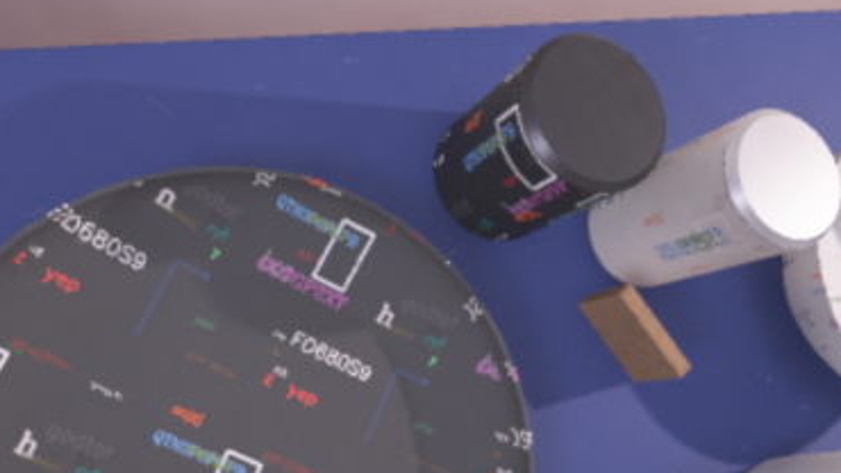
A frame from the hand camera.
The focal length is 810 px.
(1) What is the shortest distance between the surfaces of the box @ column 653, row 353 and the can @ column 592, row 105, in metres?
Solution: 0.048
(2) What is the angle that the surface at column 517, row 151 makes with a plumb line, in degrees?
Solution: 0
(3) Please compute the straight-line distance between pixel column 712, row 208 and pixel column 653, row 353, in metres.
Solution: 0.093
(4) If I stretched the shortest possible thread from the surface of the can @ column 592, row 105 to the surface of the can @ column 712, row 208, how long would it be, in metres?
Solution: 0.024
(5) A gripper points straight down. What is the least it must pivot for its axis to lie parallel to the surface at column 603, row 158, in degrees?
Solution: 90
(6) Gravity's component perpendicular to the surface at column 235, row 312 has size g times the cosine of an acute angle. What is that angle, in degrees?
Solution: 0
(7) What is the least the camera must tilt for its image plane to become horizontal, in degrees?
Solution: 23
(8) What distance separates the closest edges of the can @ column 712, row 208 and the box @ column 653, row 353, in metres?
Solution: 0.018
